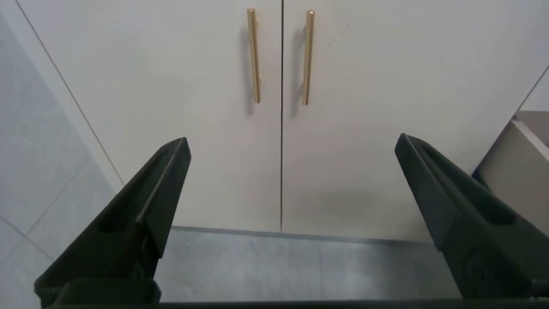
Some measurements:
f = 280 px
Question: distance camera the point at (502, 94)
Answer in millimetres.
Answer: About 423 millimetres.

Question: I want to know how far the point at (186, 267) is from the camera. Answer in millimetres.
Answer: About 782 millimetres.

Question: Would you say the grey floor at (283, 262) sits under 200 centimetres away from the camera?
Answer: Yes.

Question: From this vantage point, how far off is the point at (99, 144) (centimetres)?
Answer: About 57.3 centimetres.

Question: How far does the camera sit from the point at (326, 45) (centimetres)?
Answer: About 39.4 centimetres.

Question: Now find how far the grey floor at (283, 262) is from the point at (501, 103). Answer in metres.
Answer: About 0.623 metres.

